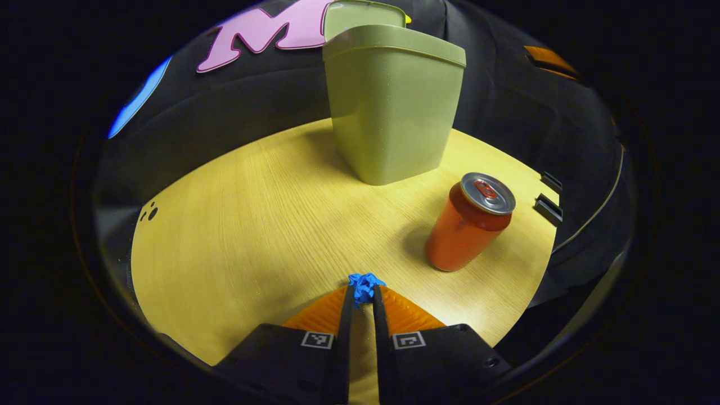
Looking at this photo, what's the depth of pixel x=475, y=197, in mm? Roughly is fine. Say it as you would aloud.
one hundred eighteen millimetres

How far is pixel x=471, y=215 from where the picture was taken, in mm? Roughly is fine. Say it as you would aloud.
one hundred twenty-two millimetres

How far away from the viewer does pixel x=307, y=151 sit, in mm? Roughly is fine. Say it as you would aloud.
three hundred ninety-one millimetres

